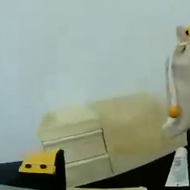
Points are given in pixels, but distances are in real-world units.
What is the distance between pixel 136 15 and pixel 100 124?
432 millimetres

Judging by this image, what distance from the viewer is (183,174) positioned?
28.2 centimetres

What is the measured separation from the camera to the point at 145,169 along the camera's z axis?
356 millimetres

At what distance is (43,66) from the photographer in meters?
0.52

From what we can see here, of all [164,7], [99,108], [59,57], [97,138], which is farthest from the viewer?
[164,7]

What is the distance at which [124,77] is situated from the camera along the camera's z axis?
575 millimetres

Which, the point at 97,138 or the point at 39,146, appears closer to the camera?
the point at 97,138

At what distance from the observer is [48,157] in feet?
0.34

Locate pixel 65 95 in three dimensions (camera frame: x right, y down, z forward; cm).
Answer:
(-9.3, 0.4, 54.2)

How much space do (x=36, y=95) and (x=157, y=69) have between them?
0.44 meters

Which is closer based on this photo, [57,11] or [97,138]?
[97,138]

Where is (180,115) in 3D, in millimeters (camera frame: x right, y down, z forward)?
(80, 21, 147)

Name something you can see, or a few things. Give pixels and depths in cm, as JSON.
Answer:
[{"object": "white cosmetic tube", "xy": [178, 166], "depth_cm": 30.1}]

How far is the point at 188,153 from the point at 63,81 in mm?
411

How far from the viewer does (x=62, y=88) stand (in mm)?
537

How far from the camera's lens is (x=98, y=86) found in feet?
1.84

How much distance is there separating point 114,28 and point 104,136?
374 millimetres

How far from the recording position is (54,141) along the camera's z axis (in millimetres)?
329
